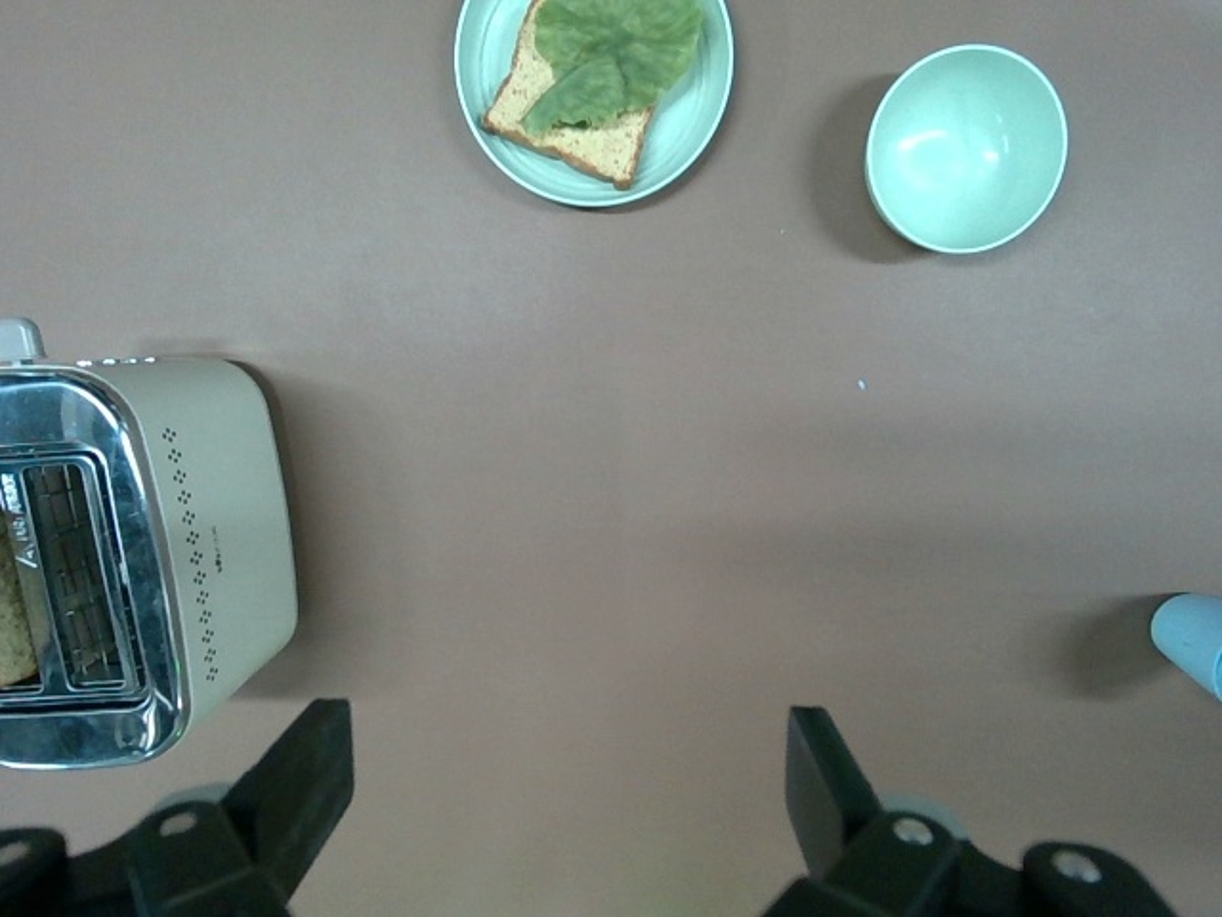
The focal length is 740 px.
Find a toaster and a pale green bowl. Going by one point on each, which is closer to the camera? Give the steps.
Toaster: pixel (149, 583), depth ≈ 44.0 cm
Pale green bowl: pixel (969, 134), depth ≈ 53.6 cm
Compare the depths: 44.0 < 53.6
Closer: toaster
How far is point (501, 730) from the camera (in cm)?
64.3
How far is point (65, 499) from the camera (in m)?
0.444
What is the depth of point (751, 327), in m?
0.577
